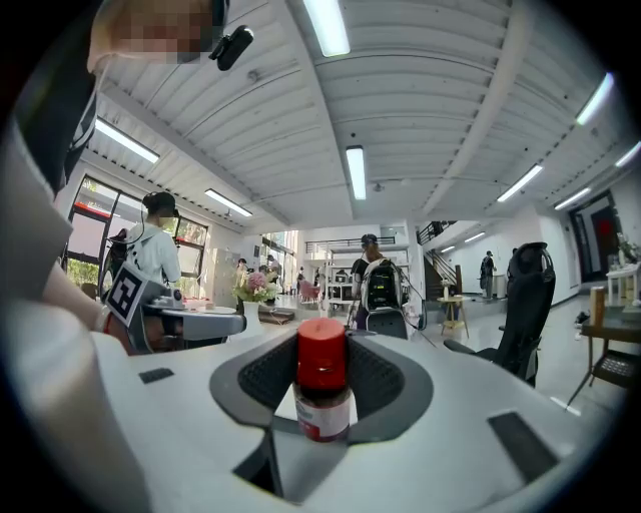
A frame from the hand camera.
Operator: For pixel x=390, y=217 and pixel x=364, y=129, which is farther from the camera?
A: pixel x=364, y=129 B: pixel x=390, y=217
Robot: B
Operator: For pixel x=406, y=217 and pixel x=445, y=258, which is farther from the camera?
A: pixel x=406, y=217 B: pixel x=445, y=258
Robot: B
Operator: For pixel x=399, y=202 and pixel x=257, y=136, which is farther from the camera?
A: pixel x=257, y=136 B: pixel x=399, y=202
Robot: B
Operator: need distance pixel x=323, y=198 to pixel x=399, y=202
A: 50 cm B: 26 cm C: 97 cm D: 187 cm
Robot: D
Operator: Depth estimate for pixel x=323, y=198, please.
A: 337 cm B: 568 cm
Robot: A
Operator: Distance from pixel x=445, y=258 to pixel x=364, y=129?
A: 2520 cm B: 273 cm C: 1201 cm D: 572 cm
Robot: D
Operator: Distance from pixel x=390, y=217 to pixel x=257, y=136?
A: 612 cm B: 114 cm C: 350 cm D: 200 cm
Robot: C
